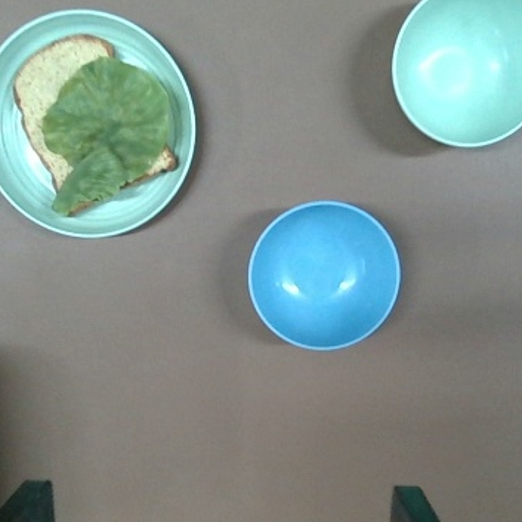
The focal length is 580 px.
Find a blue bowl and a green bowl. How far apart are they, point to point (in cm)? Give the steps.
Blue bowl: pixel (324, 275), depth ~ 55.3 cm
Green bowl: pixel (473, 61), depth ~ 51.6 cm
Offset across the image ~ 23.4 cm
Depth offset = 55.3 - 51.6 = 3.7 cm
Total distance = sqrt(offset across the image**2 + depth offset**2) = sqrt(23.4**2 + 3.7**2) = 23.7 cm
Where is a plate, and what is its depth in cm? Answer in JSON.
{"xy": [3, 161], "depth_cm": 52.7}
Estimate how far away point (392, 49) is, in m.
0.526
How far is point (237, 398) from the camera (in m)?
0.591
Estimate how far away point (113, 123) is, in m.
0.509
